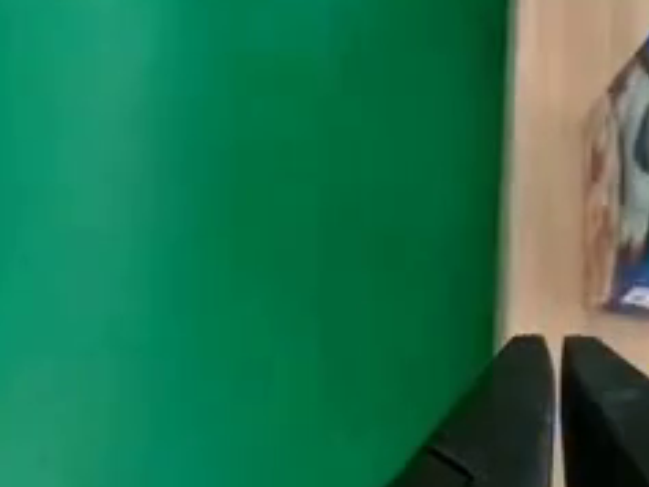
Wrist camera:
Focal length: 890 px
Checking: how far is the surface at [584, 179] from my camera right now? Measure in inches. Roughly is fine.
11 inches
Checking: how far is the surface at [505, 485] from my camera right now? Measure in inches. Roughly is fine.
3 inches
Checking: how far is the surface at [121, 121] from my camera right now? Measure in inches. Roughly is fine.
13 inches
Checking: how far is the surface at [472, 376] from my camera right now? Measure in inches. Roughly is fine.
12 inches
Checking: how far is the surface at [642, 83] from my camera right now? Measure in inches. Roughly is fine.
10 inches
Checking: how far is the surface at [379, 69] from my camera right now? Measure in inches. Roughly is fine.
13 inches
